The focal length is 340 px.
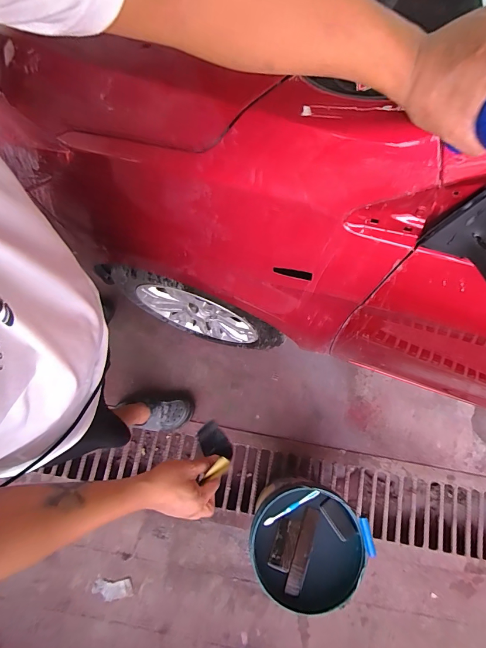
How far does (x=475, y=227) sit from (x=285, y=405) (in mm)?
1039

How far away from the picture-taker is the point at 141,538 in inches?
49.08

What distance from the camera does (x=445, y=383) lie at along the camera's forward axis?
89.2 centimetres

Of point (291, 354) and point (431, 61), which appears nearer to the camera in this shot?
point (431, 61)

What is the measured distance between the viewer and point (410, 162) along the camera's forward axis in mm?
422

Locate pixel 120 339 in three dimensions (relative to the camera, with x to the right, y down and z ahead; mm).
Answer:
(-496, 63, 1395)

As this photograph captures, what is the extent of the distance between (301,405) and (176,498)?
3.009ft

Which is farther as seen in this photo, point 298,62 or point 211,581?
point 211,581

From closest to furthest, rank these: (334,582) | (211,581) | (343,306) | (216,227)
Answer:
(216,227) → (343,306) → (334,582) → (211,581)

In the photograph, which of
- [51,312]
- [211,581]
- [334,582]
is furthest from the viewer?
[211,581]

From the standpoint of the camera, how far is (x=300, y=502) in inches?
39.84

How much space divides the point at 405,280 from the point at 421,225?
9.6cm

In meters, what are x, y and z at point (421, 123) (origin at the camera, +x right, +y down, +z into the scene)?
(0.185, -0.207, 0.355)

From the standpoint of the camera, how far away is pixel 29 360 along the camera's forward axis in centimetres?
34.0

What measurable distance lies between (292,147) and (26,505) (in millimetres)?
569

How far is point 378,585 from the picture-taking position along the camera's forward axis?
4.145 ft

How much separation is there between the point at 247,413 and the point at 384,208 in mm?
1017

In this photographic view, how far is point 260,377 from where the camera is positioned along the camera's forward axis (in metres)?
1.40

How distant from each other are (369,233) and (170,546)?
124.3 centimetres

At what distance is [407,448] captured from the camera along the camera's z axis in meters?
1.32

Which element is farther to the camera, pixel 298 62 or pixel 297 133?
pixel 297 133

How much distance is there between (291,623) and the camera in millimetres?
1192

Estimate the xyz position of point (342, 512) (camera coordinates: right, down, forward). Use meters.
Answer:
(0.285, 0.541, 0.986)
